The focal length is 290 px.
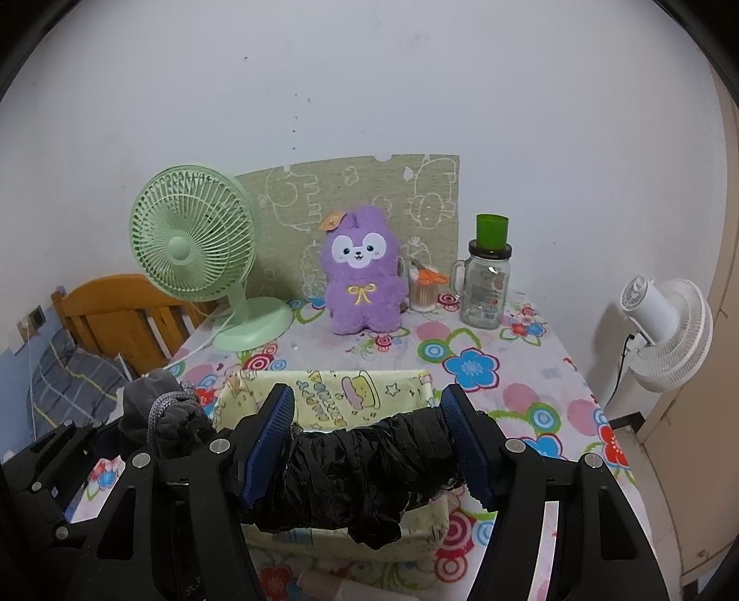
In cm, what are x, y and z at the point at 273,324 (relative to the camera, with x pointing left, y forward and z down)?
(17.3, 50.4, 1.4)

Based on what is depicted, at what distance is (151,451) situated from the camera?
0.10 metres

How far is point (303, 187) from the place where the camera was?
1.631ft

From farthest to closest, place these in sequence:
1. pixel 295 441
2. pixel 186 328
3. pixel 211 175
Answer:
pixel 186 328
pixel 211 175
pixel 295 441

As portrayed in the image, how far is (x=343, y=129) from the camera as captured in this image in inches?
17.10

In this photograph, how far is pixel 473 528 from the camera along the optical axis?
19.7 cm

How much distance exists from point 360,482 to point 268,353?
0.41 meters

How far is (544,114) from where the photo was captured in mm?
369

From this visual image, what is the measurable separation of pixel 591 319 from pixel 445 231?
0.49 m

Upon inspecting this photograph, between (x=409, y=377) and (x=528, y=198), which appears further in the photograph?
(x=528, y=198)

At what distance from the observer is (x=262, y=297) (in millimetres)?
588

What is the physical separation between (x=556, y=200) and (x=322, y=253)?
49.2cm

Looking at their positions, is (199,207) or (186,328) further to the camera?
(186,328)

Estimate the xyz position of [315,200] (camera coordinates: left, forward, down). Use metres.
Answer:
(0.100, 0.509, -0.224)

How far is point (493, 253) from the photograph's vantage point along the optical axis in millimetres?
397

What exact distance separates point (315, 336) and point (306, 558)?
14.21 inches

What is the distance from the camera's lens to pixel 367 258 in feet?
1.51

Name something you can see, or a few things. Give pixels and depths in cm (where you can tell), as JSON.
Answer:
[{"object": "white fan", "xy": [665, 323]}, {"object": "scissors holder", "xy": [425, 287], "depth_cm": 50.0}]
